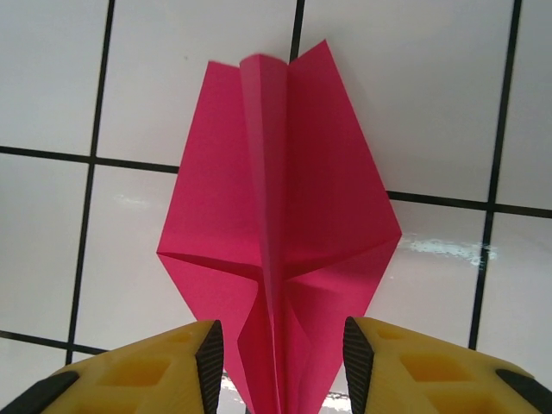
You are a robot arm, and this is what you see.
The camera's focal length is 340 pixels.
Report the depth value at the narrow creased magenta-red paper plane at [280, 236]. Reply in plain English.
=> Roughly 0.157 meters.
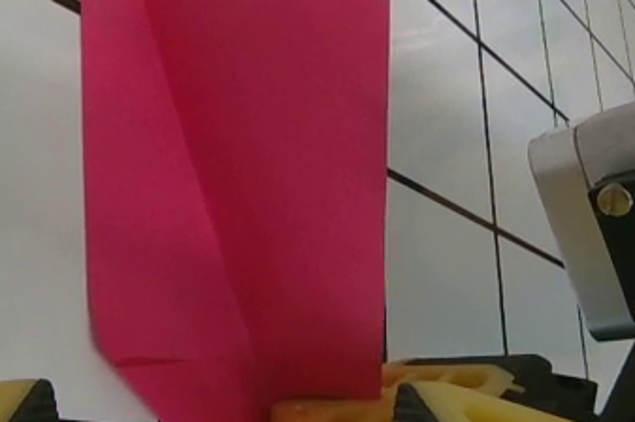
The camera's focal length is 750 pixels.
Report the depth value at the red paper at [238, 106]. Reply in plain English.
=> Roughly 0.198 meters.
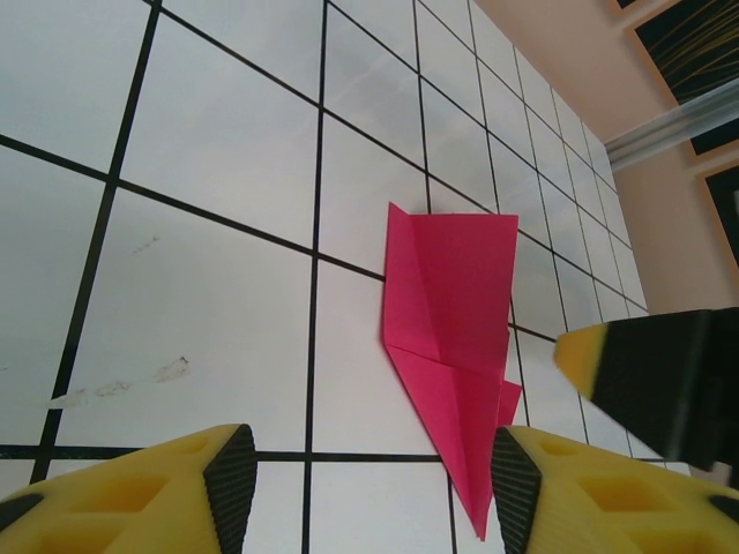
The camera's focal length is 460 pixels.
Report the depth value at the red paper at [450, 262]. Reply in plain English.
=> Roughly 0.281 meters.
